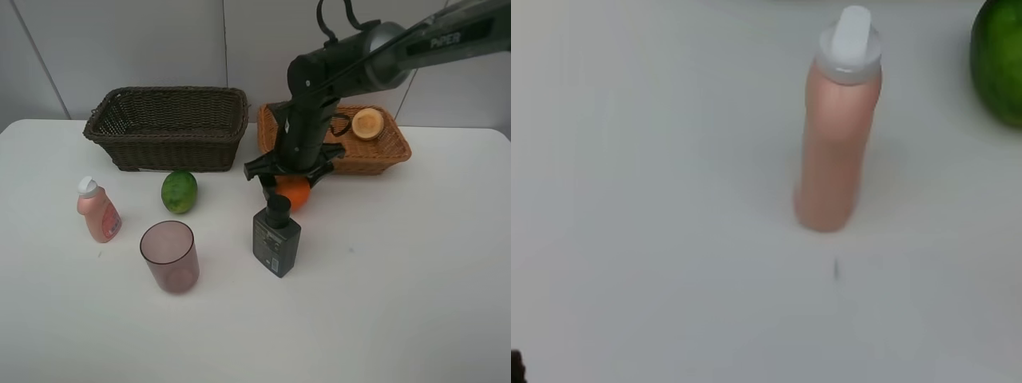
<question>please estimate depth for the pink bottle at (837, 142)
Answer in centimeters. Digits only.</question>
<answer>37.3</answer>
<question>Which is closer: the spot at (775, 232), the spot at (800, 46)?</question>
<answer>spot at (775, 232)</answer>
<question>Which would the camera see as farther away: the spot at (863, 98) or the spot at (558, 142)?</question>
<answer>spot at (558, 142)</answer>
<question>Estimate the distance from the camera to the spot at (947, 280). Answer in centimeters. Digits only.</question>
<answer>42.3</answer>
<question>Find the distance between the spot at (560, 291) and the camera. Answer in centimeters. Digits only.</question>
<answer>41.0</answer>
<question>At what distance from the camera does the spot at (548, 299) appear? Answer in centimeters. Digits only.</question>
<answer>40.7</answer>
